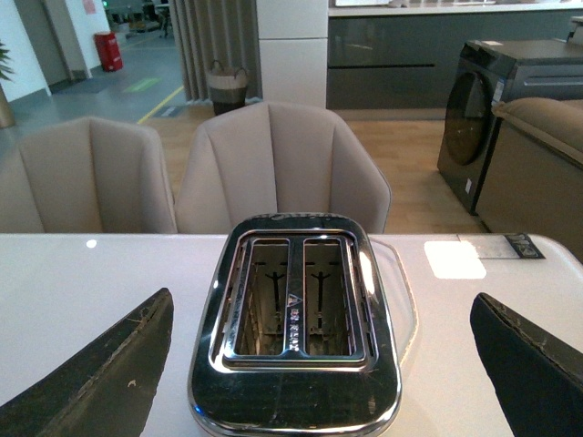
<question>From where this photo was taken, how far away is the dark washing machine seen at <492, 101>? (in centimeters)</question>
<answer>186.3</answer>
<question>How much distance separates the camera from pixel <464, 241>? (in centimeters)</question>
<answer>67.6</answer>
<question>How far away from the viewer does the silver toaster seen at <296, 310> sit? (in centimeters)</question>
<answer>29.1</answer>
